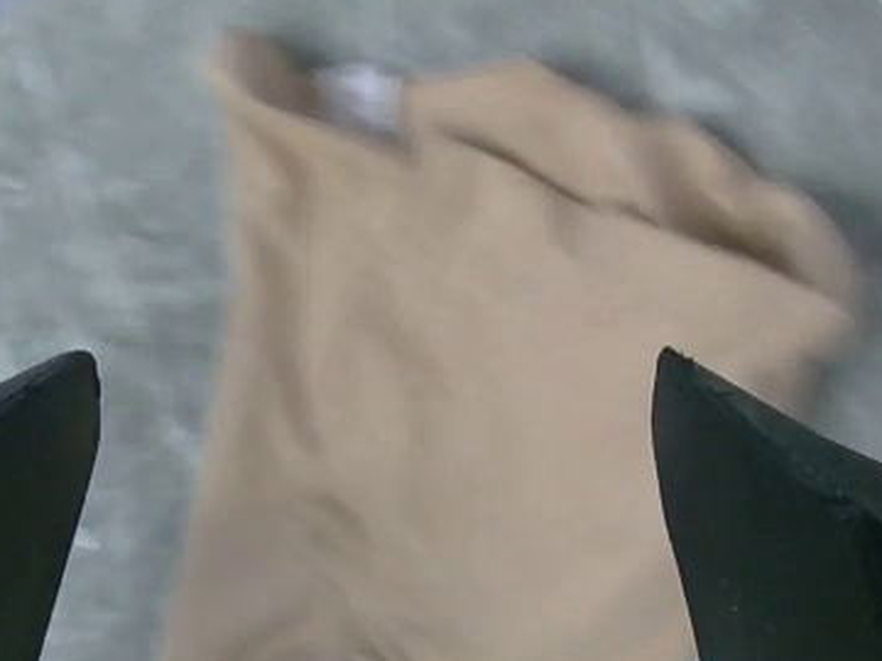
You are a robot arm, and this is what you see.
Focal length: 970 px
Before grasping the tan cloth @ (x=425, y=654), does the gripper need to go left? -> no
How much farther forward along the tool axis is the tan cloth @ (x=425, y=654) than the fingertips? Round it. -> 4 cm more.
